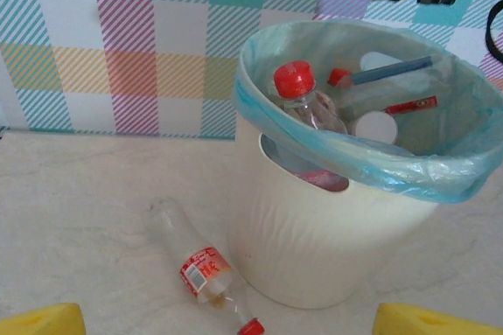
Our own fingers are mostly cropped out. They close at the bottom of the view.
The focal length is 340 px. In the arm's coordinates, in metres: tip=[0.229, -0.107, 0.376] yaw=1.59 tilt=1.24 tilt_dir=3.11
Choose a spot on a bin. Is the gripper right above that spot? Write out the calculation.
Bin: pixel (323, 234)
Spot straight below the gripper: below the picture
Error right in the picture ≈ 0.119 m
Error up in the picture ≈ 0.170 m
Picture right, in the arm's axes = (cos(yaw), sin(yaw)) = (cos(1.59), sin(1.59)) = (-0.019, 1.000)
Picture up, in the arm's axes = (-sin(yaw), cos(yaw)) = (-1.000, -0.019)
Move = error right * picture right + error up * picture up = 0.119 * (-0.019, 1.000) + 0.170 * (-1.000, -0.019) = (-0.172, 0.116) m
New position = tip + move = (0.229, -0.107) + (-0.172, 0.116) = (0.057, 0.009) m
Distance to move = sqrt((-0.172)^2 + 0.116^2) = 0.207 m
Lined up (within 0.02 m)? 0.207 >= 0.02, so no
